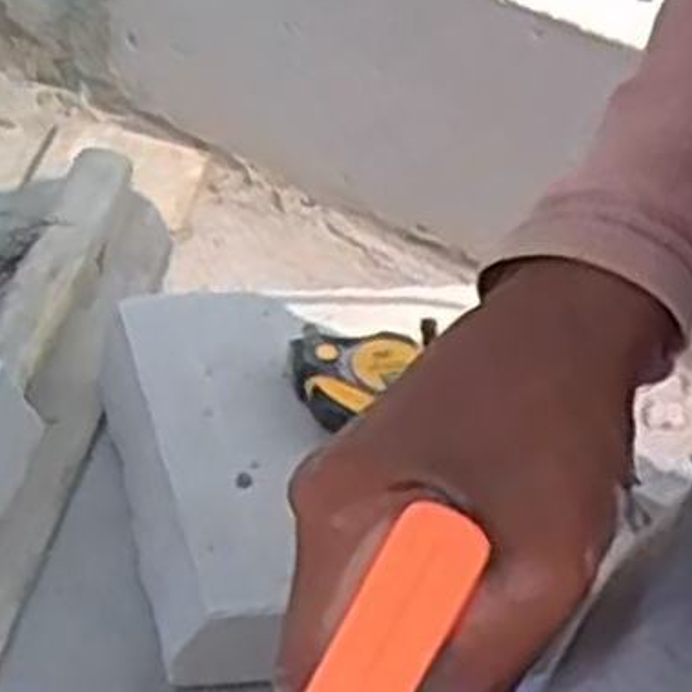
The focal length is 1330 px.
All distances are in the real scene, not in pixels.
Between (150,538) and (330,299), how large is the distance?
6.62 inches

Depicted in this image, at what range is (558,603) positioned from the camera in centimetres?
32.3

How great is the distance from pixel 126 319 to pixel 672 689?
446mm

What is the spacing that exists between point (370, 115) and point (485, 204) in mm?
95

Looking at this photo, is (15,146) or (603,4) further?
(15,146)

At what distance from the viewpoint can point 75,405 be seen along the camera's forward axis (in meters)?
0.76

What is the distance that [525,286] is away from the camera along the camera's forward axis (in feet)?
1.18

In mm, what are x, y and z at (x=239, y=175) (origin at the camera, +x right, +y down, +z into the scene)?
(-73, -116, 906)

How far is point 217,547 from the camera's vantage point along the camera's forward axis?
631 mm

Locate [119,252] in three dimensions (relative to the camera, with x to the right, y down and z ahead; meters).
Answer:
(-0.138, -0.057, 0.800)

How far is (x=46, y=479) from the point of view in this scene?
0.73m

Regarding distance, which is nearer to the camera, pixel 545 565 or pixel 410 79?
pixel 545 565

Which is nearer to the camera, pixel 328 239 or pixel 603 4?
pixel 603 4

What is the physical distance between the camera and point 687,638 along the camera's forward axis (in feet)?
1.06

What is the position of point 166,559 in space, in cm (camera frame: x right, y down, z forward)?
(-8.9, 10.6, 65.8)

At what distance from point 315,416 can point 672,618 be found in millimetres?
366

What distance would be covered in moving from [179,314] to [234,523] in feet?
0.44

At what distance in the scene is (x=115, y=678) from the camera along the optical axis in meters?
0.65

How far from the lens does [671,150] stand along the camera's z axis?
1.148 feet

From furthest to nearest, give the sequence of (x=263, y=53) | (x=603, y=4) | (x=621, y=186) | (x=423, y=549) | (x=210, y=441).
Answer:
1. (x=263, y=53)
2. (x=603, y=4)
3. (x=210, y=441)
4. (x=621, y=186)
5. (x=423, y=549)

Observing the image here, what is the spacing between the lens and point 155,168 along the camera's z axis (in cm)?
88.6

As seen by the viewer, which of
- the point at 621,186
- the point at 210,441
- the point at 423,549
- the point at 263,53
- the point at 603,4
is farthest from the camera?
the point at 263,53

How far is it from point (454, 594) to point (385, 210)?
22.47 inches
